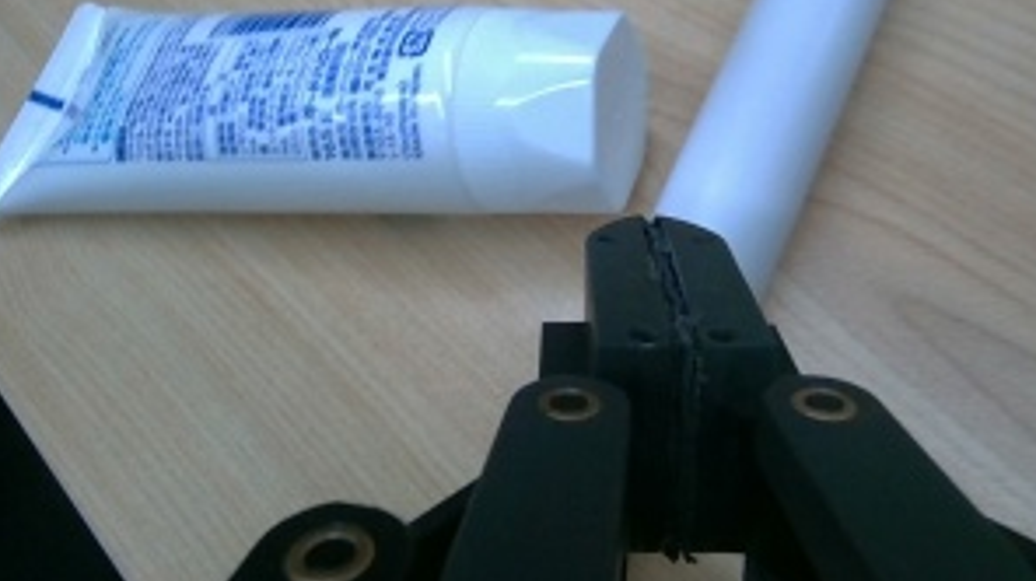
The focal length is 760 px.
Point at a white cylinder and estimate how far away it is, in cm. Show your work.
Location: (771, 106)
Opposite edges: (755, 7), (864, 55)
Size in the image = sqrt((864 - 755)**2 + (55 - 7)**2) = 119 px
Physical size ~ 2.3 cm
Distance = focal length * physical size / size in the image = 760 * 2.3 / 119 = 14.7 cm
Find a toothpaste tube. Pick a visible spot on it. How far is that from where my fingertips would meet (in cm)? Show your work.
Where the fingertips would meet: pixel (643, 274), depth ~ 11.2 cm
Toothpaste tube: pixel (428, 110), depth ~ 13.1 cm
Forward = object depth - fingertip depth = 13.1 - 11.2 = 1.9 cm
Right of the fingertips ~ -3.5 cm
Down from the fingertips ~ -2.7 cm
Straight-line distance = sqrt(forward**2 + right**2 + down**2) = sqrt(1.9**2 + (-3.5)**2 + (-2.7)**2) = 4.8 cm
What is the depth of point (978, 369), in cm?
13.3
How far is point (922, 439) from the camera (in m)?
0.130
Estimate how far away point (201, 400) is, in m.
0.155
